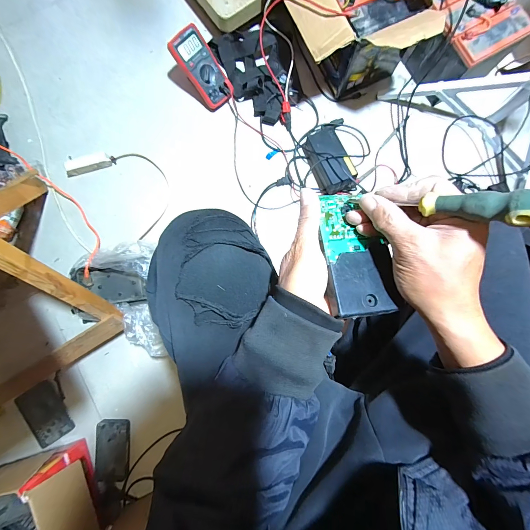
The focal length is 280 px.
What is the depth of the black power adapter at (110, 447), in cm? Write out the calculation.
Edges: (113, 418), (111, 484)
Actual span ≈ 17.7 cm
Span in the image = sqrt((113 - 111)^2 + (484 - 418)^2) = 66 px
Distance = focal length * actual span / span in the image = 280 * 17.7 / 66 = 75.1 cm
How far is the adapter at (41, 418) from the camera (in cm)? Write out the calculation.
Edges: (30, 389), (60, 439)
Actual span ≈ 16.1 cm
Span in the image = sqrt((60 - 30)^2 + (439 - 389)^2) = 58 px
Distance = focal length * actual span / span in the image = 280 * 16.1 / 58 = 77.7 cm
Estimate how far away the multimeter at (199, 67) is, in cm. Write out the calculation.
Edges: (178, 32), (224, 104)
Actual span ≈ 23.9 cm
Span in the image = sqrt((224 - 178)^2 + (104 - 32)^2) = 85 px
Distance = focal length * actual span / span in the image = 280 * 23.9 / 85 = 78.7 cm
